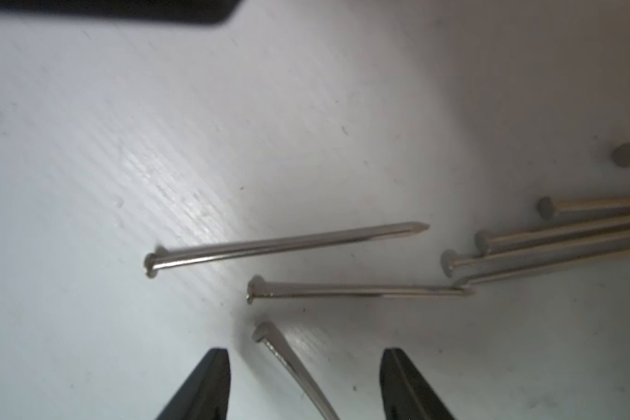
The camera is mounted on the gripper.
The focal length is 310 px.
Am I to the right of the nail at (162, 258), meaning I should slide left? Yes
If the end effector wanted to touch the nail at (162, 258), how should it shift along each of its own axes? 4.5 cm to the left / 2.5 cm up / 1.5 cm forward
